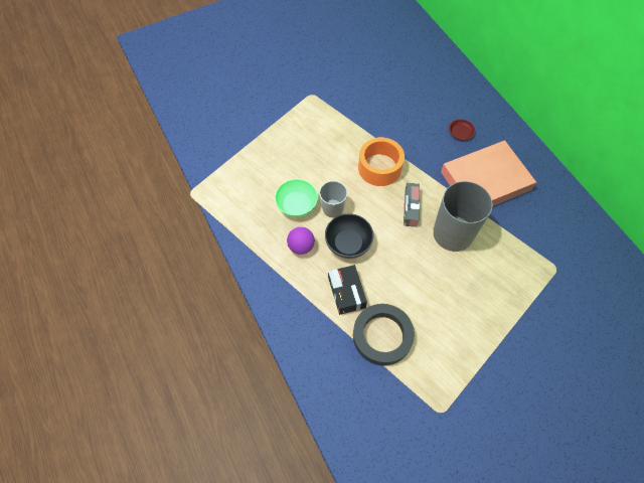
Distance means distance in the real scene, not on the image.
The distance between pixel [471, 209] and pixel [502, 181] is 11.4 cm.
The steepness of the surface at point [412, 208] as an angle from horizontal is 0 deg.
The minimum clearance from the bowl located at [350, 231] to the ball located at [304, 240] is 2.1 cm.
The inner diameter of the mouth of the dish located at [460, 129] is 5.4 cm.
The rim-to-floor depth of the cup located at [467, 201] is 12.4 cm.
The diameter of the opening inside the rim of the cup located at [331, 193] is 5.5 cm.
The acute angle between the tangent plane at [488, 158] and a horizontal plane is 0 deg.
